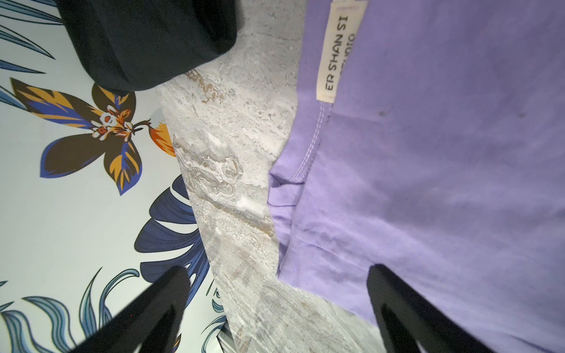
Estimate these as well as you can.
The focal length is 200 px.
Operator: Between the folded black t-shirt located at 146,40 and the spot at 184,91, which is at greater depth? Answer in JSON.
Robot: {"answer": "spot at 184,91"}
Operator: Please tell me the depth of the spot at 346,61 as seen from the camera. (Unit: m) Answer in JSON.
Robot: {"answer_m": 0.095}
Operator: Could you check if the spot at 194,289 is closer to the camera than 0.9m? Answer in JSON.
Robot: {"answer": true}
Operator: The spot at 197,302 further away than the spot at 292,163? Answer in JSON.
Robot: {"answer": true}
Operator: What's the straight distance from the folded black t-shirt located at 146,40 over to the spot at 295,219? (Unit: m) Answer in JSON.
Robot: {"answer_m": 0.154}
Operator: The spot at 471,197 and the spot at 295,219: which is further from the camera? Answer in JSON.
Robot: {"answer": "spot at 295,219"}
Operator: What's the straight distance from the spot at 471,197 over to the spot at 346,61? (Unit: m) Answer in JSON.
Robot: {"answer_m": 0.080}
